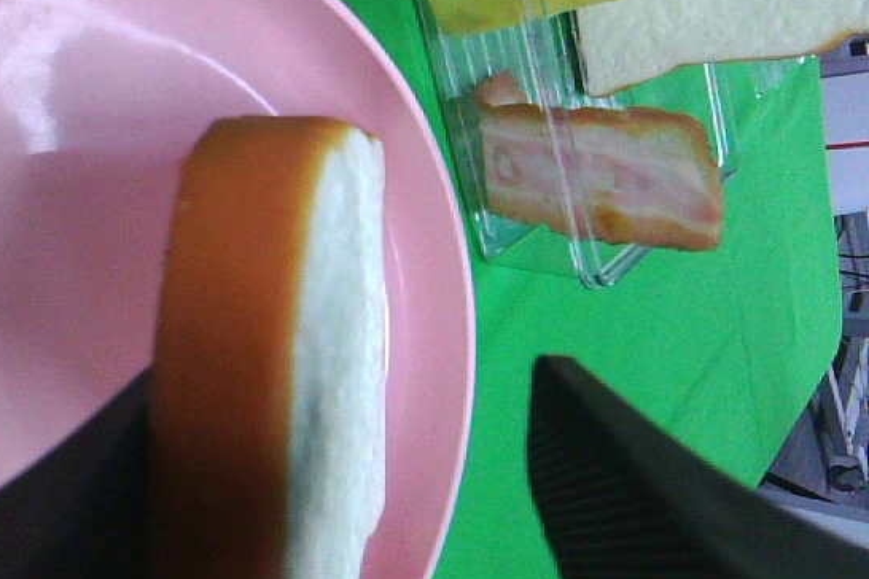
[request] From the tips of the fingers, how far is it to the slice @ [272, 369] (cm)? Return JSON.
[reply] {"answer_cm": 4}
